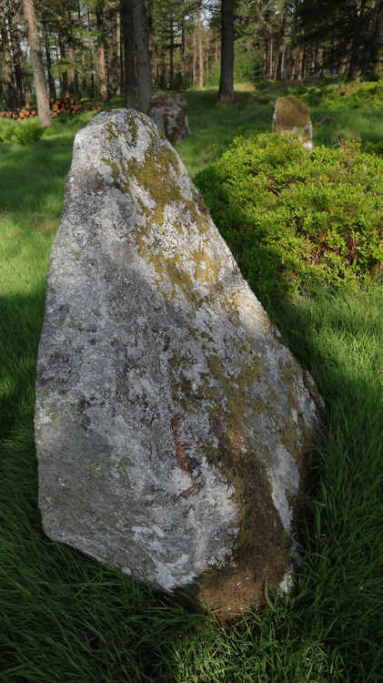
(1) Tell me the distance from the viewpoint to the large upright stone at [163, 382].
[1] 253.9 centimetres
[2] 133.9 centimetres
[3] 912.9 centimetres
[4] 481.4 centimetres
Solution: 2
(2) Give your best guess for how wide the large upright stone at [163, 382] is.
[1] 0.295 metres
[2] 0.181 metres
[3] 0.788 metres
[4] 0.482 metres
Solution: 3
